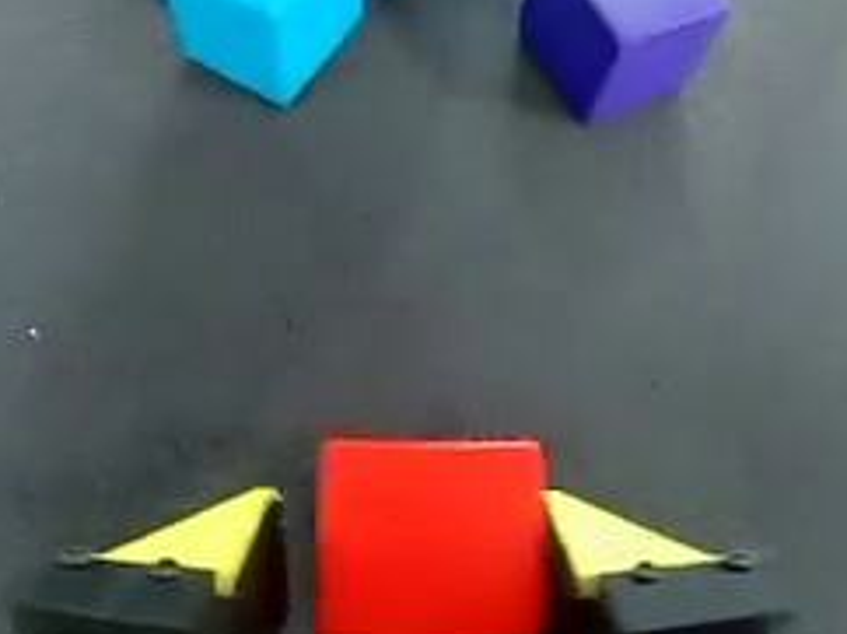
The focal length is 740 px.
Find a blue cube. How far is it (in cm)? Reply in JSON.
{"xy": [267, 5], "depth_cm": 13.2}
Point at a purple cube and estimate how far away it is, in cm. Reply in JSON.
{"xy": [624, 15], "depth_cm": 13.4}
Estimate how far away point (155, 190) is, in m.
0.147
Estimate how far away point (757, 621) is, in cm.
6.4
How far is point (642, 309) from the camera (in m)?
0.140
